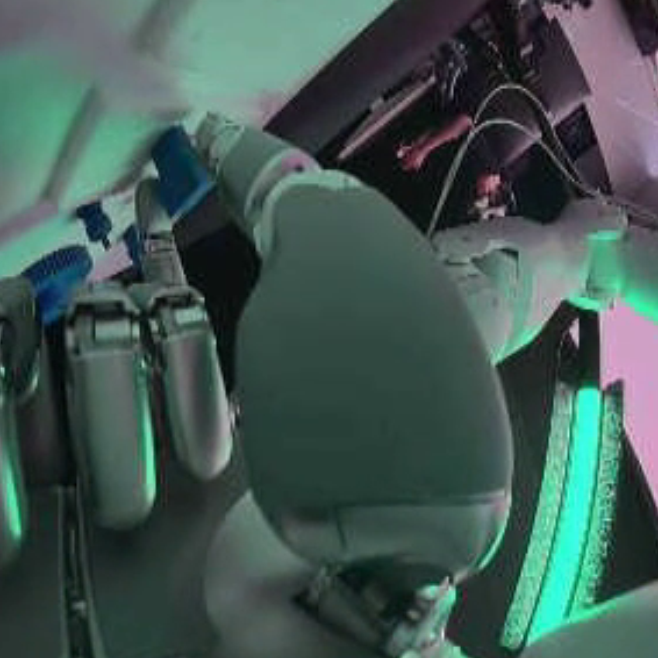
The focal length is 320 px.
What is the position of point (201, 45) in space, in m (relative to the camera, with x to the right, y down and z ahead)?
(-0.037, -0.071, 0.075)

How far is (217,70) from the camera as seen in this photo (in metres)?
0.096

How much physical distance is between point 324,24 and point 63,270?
6.97 inches

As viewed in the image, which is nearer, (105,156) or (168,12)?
(168,12)

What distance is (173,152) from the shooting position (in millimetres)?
104

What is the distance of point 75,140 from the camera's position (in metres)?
0.068

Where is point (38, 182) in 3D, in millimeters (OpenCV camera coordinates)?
(-97, -37, 69)

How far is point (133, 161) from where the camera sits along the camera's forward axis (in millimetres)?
105

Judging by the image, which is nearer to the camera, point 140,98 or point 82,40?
point 82,40

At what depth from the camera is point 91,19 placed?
0.131 ft

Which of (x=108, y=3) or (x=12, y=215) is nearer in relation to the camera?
(x=108, y=3)

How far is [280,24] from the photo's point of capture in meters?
0.097

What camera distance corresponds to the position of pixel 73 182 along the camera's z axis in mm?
80

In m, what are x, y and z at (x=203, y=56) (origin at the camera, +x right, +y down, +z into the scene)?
(-0.039, -0.073, 0.082)

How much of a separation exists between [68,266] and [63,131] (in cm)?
9.8

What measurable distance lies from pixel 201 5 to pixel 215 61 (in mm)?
32

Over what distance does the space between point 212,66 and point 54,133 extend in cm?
6.0

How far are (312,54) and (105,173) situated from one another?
0.125 m

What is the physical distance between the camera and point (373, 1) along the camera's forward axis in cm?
13.6

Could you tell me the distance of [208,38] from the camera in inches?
2.93
